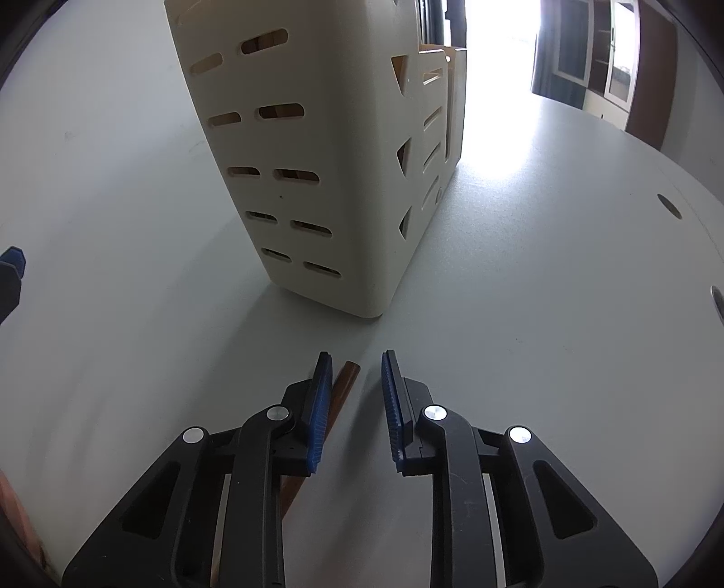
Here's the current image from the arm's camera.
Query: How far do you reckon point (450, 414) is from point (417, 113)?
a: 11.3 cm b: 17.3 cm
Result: a: 11.3 cm
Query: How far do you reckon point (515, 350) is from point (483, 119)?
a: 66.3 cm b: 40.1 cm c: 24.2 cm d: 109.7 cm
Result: b: 40.1 cm
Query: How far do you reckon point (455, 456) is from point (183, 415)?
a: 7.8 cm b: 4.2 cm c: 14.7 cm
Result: c: 14.7 cm
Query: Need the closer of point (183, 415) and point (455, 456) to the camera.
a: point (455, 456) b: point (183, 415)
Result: a: point (455, 456)
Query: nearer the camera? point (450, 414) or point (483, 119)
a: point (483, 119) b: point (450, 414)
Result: b: point (450, 414)
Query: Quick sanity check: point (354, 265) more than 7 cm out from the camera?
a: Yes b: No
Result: a: Yes
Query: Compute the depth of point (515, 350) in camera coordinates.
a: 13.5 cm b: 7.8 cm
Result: a: 13.5 cm
